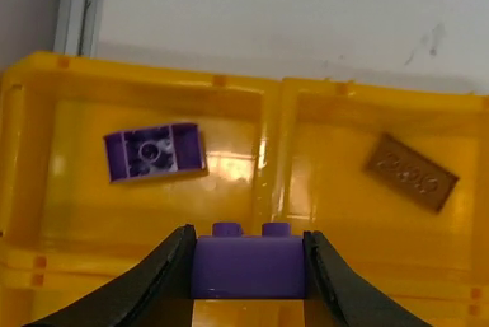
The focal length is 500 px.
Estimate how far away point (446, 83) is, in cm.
37.4
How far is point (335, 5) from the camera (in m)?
0.372
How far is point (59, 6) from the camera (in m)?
0.384
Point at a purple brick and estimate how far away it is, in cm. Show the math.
Position in the image: (234, 266)
Opposite edges: (248, 237), (248, 298)
Size in the image = 298 - 237 = 61 px
Actual size ~ 1.7 cm
Distance = focal length * actual size / size in the image = 500 * 1.7 / 61 = 13.9 cm
